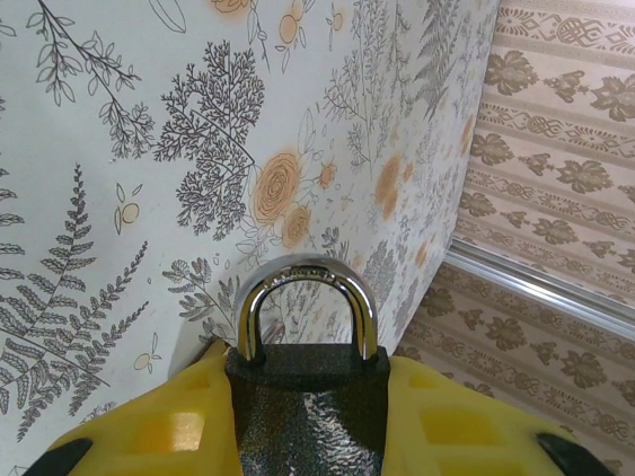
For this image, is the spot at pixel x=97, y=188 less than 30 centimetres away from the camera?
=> yes
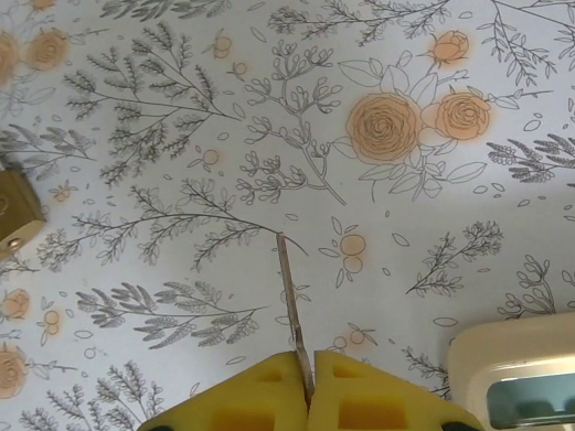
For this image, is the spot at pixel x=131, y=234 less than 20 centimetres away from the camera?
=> no
